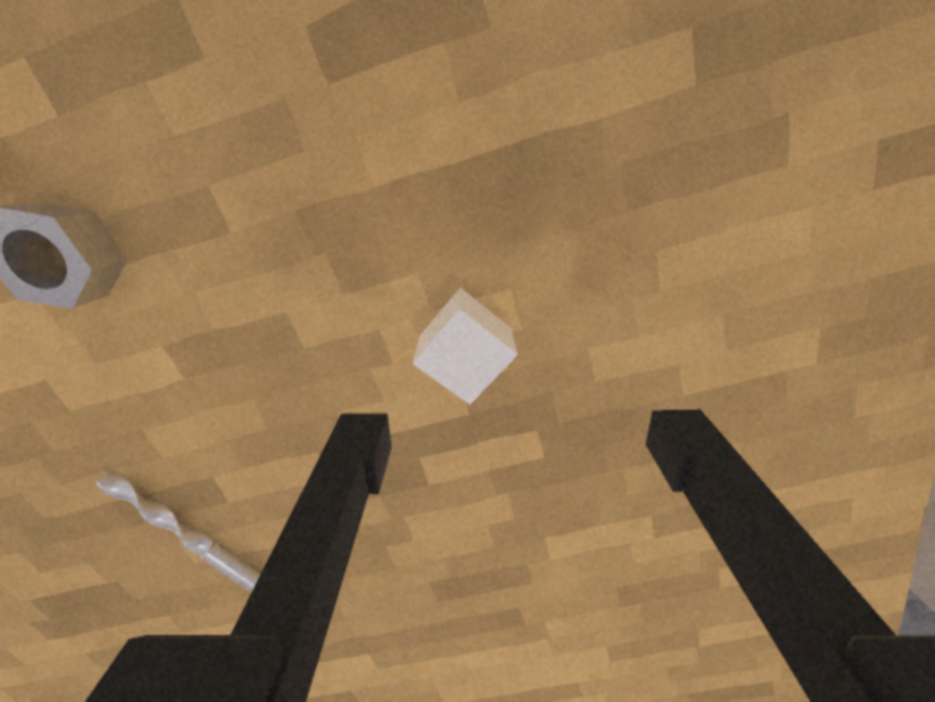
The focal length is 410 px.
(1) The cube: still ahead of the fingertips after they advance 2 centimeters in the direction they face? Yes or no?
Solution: Yes.
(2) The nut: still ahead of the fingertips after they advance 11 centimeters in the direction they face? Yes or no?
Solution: No.
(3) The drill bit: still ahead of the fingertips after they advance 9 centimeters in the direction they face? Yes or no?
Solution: No.
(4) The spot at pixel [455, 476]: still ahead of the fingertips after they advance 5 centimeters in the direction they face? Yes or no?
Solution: Yes.
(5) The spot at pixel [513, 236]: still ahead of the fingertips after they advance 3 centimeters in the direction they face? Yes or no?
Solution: Yes.
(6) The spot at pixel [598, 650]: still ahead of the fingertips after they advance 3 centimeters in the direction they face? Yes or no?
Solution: Yes.
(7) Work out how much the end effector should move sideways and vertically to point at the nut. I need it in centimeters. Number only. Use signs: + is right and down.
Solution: [-17.2, -2.5]
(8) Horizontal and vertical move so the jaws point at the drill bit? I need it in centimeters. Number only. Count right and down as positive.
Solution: [-15.5, 11.1]
